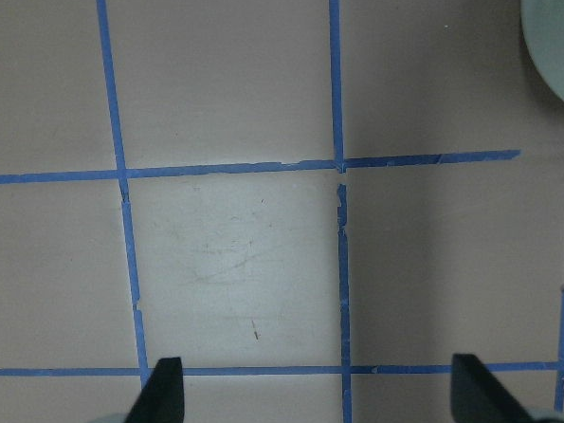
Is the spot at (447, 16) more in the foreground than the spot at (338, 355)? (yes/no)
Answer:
Yes
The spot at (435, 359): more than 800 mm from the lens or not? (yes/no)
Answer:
No
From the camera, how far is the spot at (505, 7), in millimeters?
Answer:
424 mm
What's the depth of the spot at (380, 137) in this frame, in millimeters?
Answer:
457 mm
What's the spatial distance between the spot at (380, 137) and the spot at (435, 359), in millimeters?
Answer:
259 mm
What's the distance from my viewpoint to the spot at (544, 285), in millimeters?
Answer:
475 mm
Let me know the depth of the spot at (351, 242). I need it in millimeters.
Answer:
480 mm
